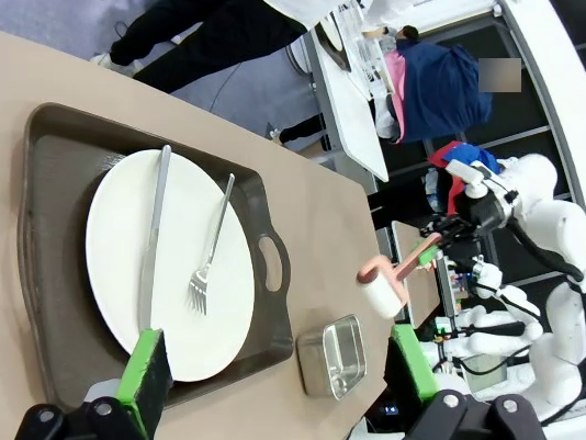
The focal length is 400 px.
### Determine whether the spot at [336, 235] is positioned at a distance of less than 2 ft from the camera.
no

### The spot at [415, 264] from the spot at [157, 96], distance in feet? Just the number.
1.6

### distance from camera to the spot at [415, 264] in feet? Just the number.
2.2

